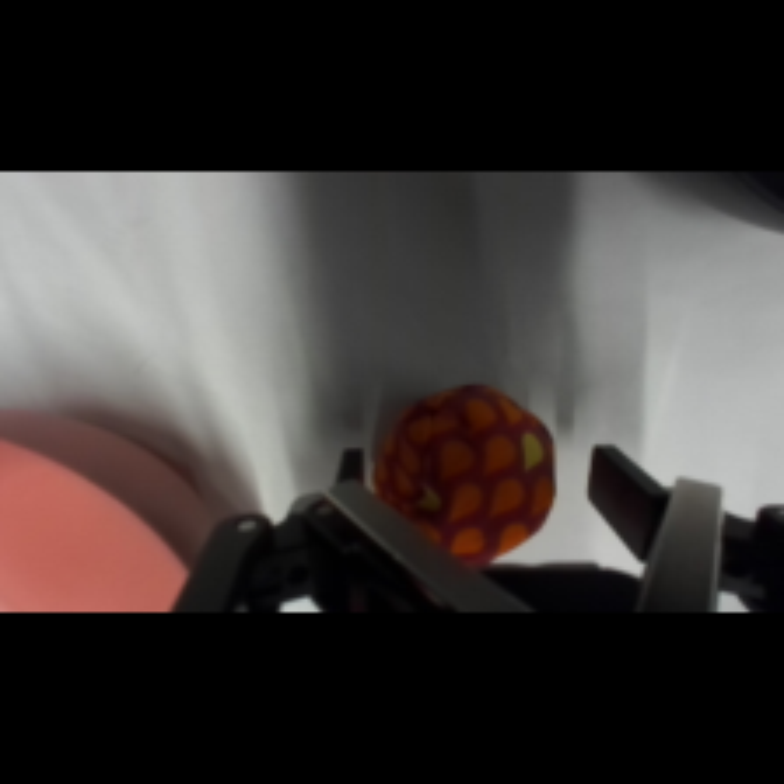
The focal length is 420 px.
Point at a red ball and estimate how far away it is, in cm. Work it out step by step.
Pixel: (467, 474)
Opposite edges: (403, 413), (540, 523)
Span in pixels = sqrt((540 - 403)^2 + (523 - 413)^2) = 176 px
True span ≈ 5.8 cm
Depth = focal length * true span / span in pixels = 420 * 5.8 / 176 = 13.8 cm
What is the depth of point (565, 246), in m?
0.161
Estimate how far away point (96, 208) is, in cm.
15.4
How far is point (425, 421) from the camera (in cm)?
13.9
